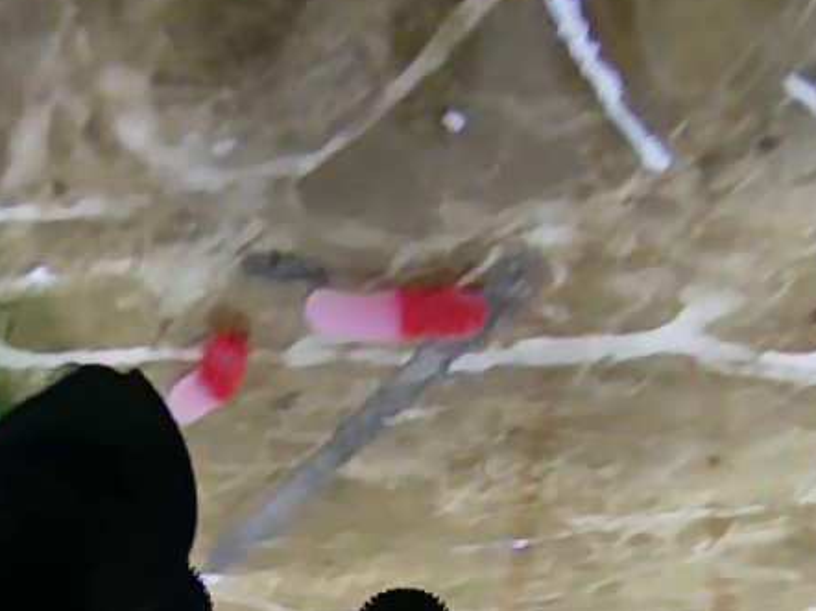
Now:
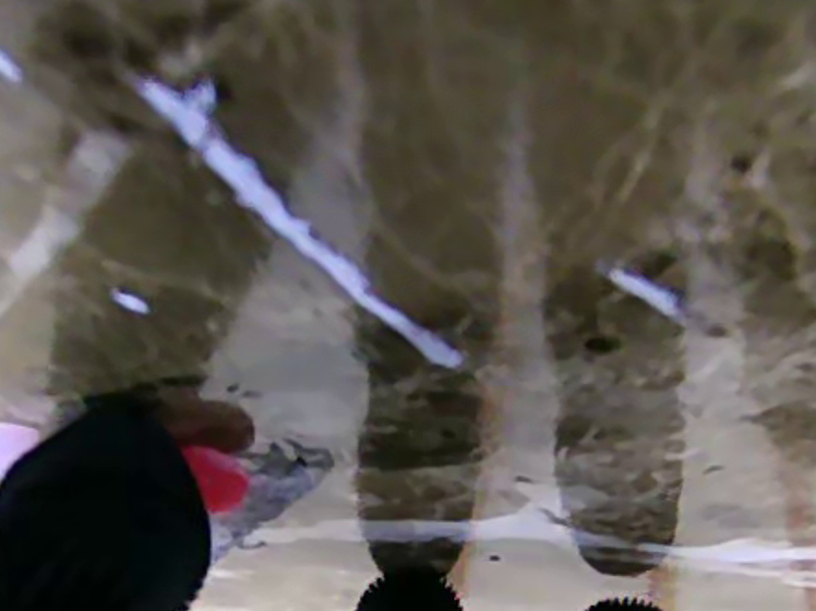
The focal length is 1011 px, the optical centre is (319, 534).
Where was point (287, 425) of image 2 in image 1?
[523, 237]
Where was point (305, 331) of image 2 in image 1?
[566, 142]
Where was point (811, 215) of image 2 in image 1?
out of view
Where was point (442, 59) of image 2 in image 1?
out of view
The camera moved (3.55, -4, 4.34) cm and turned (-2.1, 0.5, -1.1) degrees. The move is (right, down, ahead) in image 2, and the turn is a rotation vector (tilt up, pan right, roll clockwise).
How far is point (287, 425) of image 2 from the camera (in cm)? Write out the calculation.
Same point in image 1: (523, 237)
Lens distortion: small
With the camera's turn undone = (523, 237) rotated by (2.1, -0.5, 1.1) degrees = (522, 201)
Disparity in x = 522 - 287 = 235 px
Pixels from centre = 522 - 319 = 203 px
Depth = (focal length * move right - pixels from centre * move ahead) / disparity = (1011 * 3.55 - 203 * 4.34) / 235 = (3589.05 - 881.02) / 235 = 2708.03 / 235 = 11.5 cm
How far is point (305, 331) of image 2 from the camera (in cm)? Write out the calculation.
Same point in image 1: (566, 142)
Lens distortion: small
With the camera's turn undone = (566, 142) rotated by (2.1, -0.5, 1.1) degrees = (568, 104)
Disparity in x = 568 - 305 = 263 px
Pixels from centre = 568 - 319 = 249 px
Depth = (focal length * move right - pixels from centre * move ahead) / disparity = (1011 * 3.55 - 249 * 4.34) / 263 = (3589.05 - 1080.66) / 263 = 2508.39 / 263 = 9.5 cm
